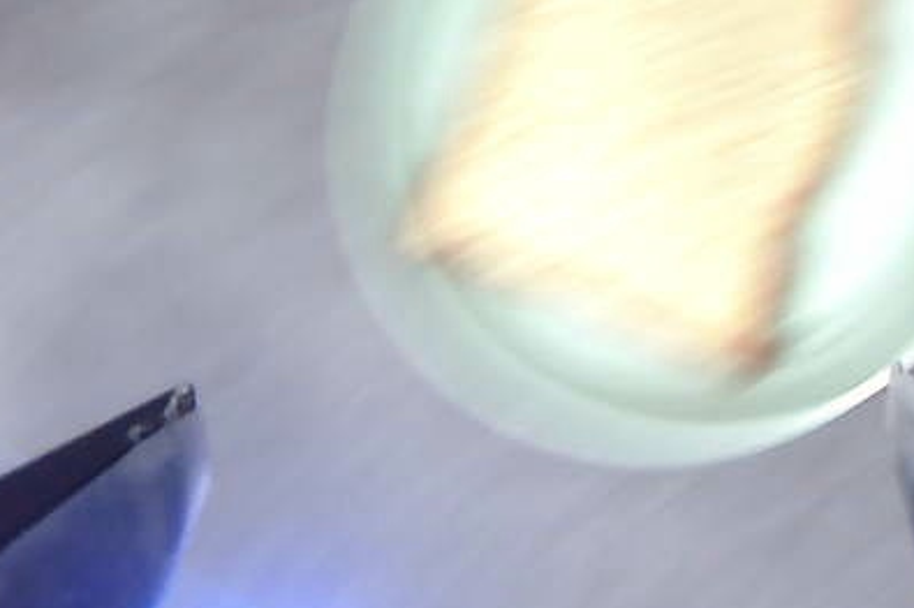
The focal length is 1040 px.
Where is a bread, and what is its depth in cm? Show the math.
Position in the image: (655, 119)
Edges: (496, 26), (835, 158)
Span in the image = √((835 − 496)² + (158 − 26)²) = 364 px
Physical span ≈ 11.0 cm
Depth = focal length × physical span / span in the image = 1040 × 11.0 / 364 = 31.4 cm
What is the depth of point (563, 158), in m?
0.311
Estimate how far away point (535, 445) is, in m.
0.327
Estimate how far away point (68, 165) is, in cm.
41.4
